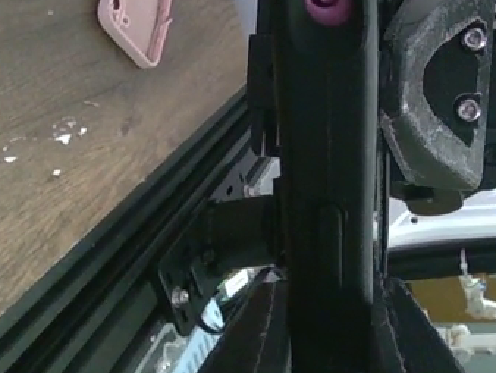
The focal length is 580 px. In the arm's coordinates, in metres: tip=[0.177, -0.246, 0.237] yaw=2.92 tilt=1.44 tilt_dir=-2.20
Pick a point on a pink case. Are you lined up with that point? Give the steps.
Pink case: at (134, 11)
Spot straight below the gripper: left of the picture
Offset right in the picture: about 0.161 m
Offset up in the picture: about 0.339 m
Picture right, in the arm's axes = (cos(yaw), sin(yaw)) = (cos(2.92), sin(2.92)) = (-0.976, 0.220)
Picture up, in the arm's axes = (-sin(yaw), cos(yaw)) = (-0.220, -0.976)
Move = offset right * picture right + offset up * picture up = 0.161 * (-0.976, 0.220) + 0.339 * (-0.220, -0.976) = (-0.232, -0.295) m
New position = tip + move = (0.177, -0.246) + (-0.232, -0.295) = (-0.055, -0.541) m
Distance to move = sqrt((-0.232)^2 + (-0.295)^2) = 0.375 m
Lined up (within 0.02 m)? 0.375 >= 0.02, so no
